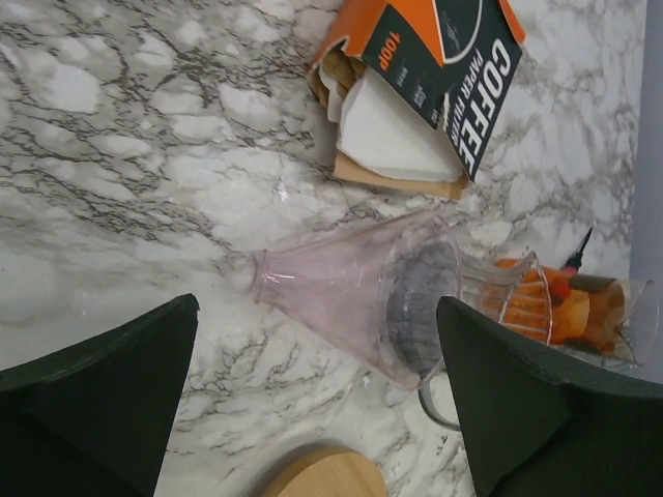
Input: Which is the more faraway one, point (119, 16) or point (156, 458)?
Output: point (119, 16)
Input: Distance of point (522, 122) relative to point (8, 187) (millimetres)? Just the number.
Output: 451
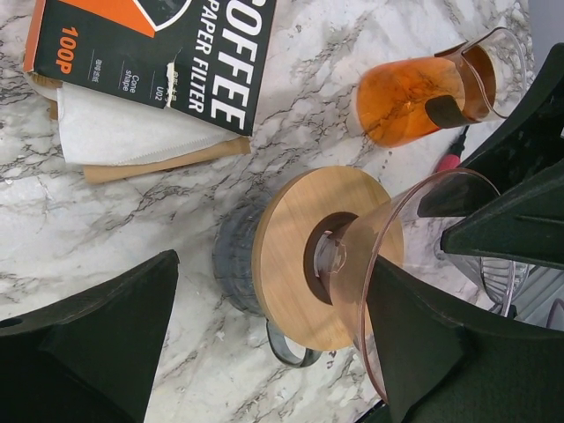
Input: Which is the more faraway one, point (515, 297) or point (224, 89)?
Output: point (515, 297)
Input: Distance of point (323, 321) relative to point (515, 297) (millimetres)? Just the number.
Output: 494
